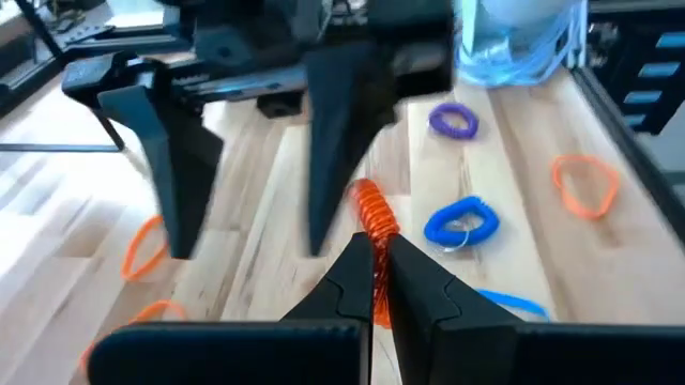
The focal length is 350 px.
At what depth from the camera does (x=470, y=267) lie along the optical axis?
0.244 metres

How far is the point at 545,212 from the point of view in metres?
0.269

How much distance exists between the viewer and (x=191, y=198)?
0.159 meters

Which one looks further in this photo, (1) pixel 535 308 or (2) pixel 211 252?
(2) pixel 211 252

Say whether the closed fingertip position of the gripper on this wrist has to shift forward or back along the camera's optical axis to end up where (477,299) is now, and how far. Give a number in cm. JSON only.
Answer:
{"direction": "back", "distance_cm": 4.4}

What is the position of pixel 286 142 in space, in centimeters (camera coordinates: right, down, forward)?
(-6.1, -5.5, 36.5)

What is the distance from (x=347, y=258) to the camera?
87 mm

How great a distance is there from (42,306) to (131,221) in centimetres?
8.7

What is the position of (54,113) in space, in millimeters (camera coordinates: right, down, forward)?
(-393, -110, 464)

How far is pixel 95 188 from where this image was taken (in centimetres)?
34.9

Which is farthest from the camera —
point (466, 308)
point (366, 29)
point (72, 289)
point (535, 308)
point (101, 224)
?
point (101, 224)

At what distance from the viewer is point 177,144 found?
157 mm

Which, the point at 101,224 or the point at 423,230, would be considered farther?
the point at 101,224

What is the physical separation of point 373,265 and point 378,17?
88mm

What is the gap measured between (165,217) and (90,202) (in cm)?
25.2

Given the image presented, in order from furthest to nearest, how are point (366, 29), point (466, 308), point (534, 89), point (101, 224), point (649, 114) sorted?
1. point (649, 114)
2. point (534, 89)
3. point (101, 224)
4. point (366, 29)
5. point (466, 308)

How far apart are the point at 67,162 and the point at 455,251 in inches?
16.51

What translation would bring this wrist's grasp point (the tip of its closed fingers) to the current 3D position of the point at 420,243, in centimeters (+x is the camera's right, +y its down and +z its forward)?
(4.7, 1.7, 15.4)

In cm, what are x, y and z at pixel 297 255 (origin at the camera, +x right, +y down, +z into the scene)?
(-3.7, 4.6, 26.8)

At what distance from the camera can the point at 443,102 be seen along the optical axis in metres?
0.384

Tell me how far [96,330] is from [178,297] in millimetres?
58

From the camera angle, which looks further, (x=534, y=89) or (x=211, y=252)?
(x=534, y=89)

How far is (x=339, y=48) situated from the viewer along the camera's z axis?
0.124m

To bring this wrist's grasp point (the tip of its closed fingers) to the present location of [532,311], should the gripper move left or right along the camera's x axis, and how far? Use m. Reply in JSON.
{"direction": "right", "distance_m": 0.108}

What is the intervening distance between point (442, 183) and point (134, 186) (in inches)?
11.73

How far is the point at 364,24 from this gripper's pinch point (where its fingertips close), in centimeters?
8.3

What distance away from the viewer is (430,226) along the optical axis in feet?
0.868
